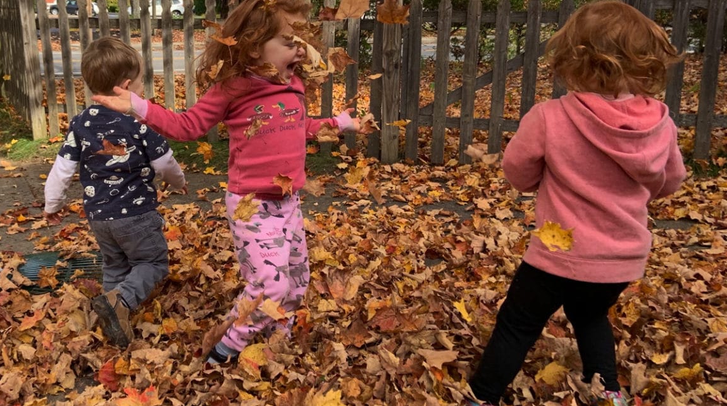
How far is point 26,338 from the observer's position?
3.05 metres

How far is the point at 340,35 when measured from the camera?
28.0 feet

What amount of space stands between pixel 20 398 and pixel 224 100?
4.73 ft

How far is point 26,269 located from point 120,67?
5.51ft

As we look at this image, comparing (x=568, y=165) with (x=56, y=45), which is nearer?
(x=568, y=165)

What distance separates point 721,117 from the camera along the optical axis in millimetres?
5779

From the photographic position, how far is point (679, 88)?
570 centimetres

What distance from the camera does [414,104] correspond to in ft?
20.2

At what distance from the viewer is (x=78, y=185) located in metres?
5.67

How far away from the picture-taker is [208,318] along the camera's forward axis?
327cm

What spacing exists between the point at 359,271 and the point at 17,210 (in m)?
2.91

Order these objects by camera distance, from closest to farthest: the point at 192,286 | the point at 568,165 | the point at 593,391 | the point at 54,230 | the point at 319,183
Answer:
the point at 568,165
the point at 593,391
the point at 192,286
the point at 54,230
the point at 319,183

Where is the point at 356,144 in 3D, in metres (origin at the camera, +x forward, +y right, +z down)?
(6.54, -0.07, -0.58)

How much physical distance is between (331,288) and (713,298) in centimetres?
189

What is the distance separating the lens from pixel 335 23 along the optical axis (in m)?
6.08

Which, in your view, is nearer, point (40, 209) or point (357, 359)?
point (357, 359)

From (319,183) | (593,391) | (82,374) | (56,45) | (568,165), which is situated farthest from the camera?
(56,45)

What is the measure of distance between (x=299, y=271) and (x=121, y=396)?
0.88m

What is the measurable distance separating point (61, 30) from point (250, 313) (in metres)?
5.34

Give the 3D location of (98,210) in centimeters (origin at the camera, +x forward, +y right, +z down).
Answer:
(295, -119, 3)

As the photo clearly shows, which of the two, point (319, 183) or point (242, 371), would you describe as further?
point (319, 183)

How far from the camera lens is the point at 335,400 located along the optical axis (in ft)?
8.02

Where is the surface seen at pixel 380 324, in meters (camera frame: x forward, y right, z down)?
(3.01, 0.08, 0.55)
